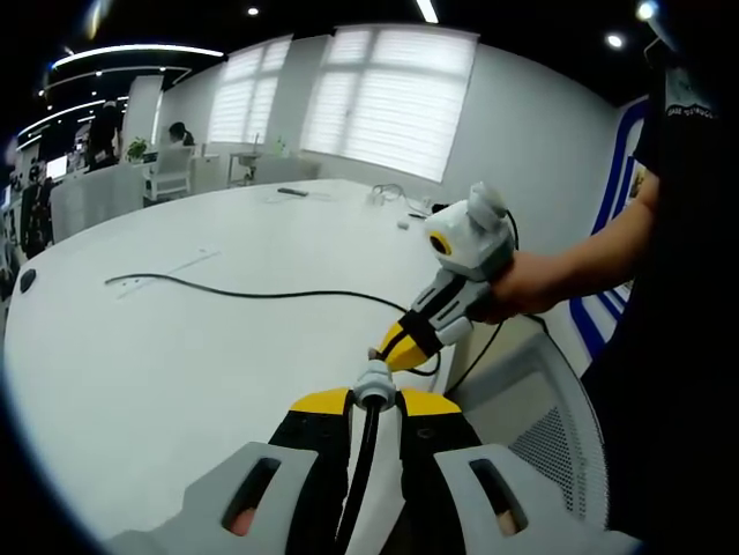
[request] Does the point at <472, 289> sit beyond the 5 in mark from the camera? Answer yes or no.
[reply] Yes.
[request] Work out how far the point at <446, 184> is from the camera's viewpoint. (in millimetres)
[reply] About 2183 mm.
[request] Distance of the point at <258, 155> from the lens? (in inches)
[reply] About 101.3 in.
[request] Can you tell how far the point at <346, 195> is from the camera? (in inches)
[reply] About 56.9 in.
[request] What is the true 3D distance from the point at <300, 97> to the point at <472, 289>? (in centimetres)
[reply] About 336.4 cm.
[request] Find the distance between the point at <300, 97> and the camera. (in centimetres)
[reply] About 238.7 cm.
